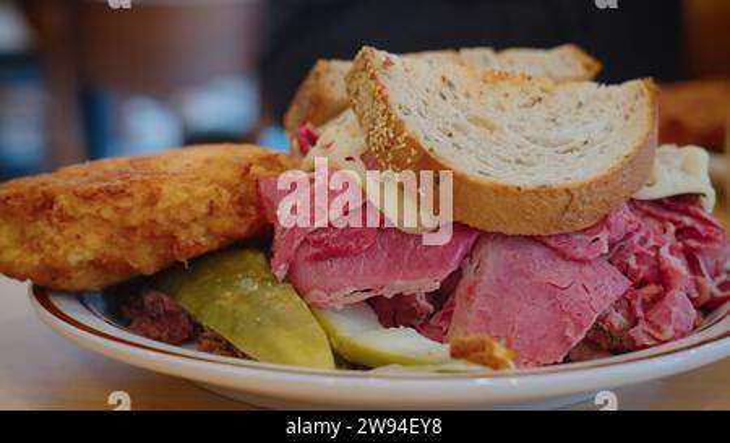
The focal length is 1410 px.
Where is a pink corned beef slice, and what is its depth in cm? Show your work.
Pixel: (359, 257)
Edge pixels: (274, 249), (458, 266)
Size in the image = √((458 - 274)² + (266 - 249)²) = 185 px
Physical size ≈ 6.1 cm
Depth = focal length × physical size / size in the image = 1410 × 6.1 / 185 = 46.5 cm
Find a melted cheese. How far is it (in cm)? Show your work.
Pixel: (377, 192)
Edge pixels: (320, 127), (429, 231)
Size in the image = √((429 - 320)² + (231 - 127)²) = 151 px
Physical size ≈ 5.3 cm
Depth = focal length × physical size / size in the image = 1410 × 5.3 / 151 = 49.5 cm
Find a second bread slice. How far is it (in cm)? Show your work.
Pixel: (510, 138)
Edge pixels: (351, 99), (649, 171)
Size in the image = √((649 - 351)² + (171 - 99)²) = 307 px
Physical size ≈ 10.7 cm
Depth = focal length × physical size / size in the image = 1410 × 10.7 / 307 = 49.1 cm
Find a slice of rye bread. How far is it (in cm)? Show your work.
Pixel: (518, 60)
Edge pixels: (294, 96), (596, 60)
Size in the image = √((596 - 294)² + (96 - 60)²) = 304 px
Physical size ≈ 12.6 cm
Depth = focal length × physical size / size in the image = 1410 × 12.6 / 304 = 58.4 cm
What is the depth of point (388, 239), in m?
0.47
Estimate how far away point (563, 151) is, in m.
0.50
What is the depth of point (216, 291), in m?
0.48
